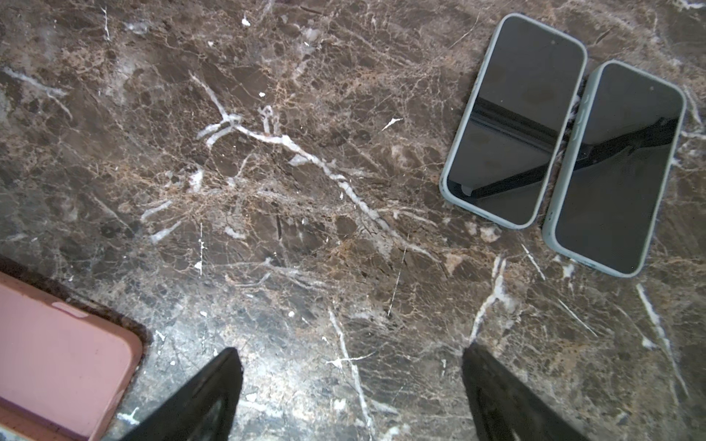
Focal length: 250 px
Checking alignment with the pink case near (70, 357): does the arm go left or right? left
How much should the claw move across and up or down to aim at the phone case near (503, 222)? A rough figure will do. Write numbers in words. four inches right, zero inches up
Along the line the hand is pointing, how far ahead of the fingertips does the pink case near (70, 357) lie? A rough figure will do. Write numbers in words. two inches
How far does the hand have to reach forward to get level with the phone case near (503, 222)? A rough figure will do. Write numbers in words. four inches
